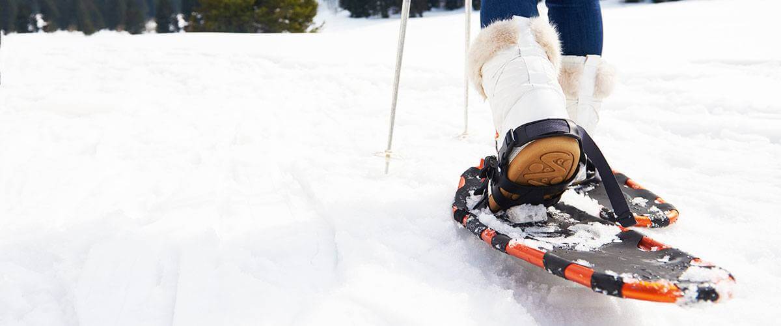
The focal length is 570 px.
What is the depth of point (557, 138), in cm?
74.6
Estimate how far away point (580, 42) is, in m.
1.032
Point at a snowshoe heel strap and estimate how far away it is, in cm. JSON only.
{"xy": [608, 180], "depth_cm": 78.5}
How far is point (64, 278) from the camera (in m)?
0.774
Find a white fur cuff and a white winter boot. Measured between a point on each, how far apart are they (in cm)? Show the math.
White fur cuff: pixel (508, 39), depth ≈ 87.1 cm
White winter boot: pixel (526, 110), depth ≈ 79.7 cm
Gap in the image plane ≈ 11.6 cm
Depth gap = 87.1 − 79.7 = 7.4 cm
Distance = √(gap in the image plane² + depth gap²) = √(11.6² + 7.4²) = 13.8 cm
